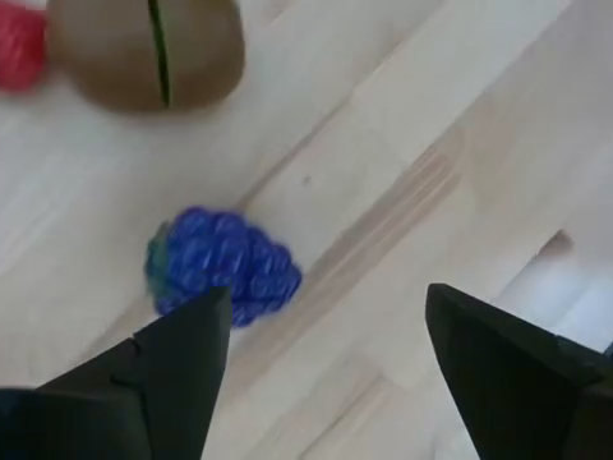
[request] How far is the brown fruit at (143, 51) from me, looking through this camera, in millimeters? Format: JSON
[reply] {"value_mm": 129}
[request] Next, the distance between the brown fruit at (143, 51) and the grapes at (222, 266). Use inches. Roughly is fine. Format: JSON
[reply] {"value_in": 3}
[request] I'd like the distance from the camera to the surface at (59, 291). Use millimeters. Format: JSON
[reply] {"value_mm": 170}
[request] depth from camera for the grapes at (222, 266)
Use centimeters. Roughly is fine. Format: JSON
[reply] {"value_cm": 15}
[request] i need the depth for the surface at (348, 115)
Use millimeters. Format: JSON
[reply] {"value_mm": 194}
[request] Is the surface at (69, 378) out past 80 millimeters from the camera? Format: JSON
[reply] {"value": false}
